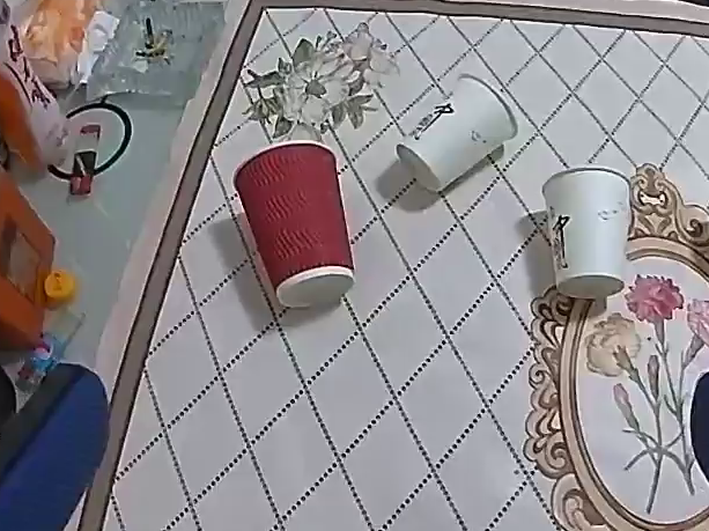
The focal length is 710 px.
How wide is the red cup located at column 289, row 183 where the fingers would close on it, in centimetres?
7.3 cm.
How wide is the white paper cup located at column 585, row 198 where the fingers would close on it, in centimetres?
6.1 cm.
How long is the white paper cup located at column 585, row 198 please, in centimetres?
10.2 cm.
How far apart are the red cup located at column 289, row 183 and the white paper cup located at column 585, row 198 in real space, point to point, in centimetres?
22.7 cm.
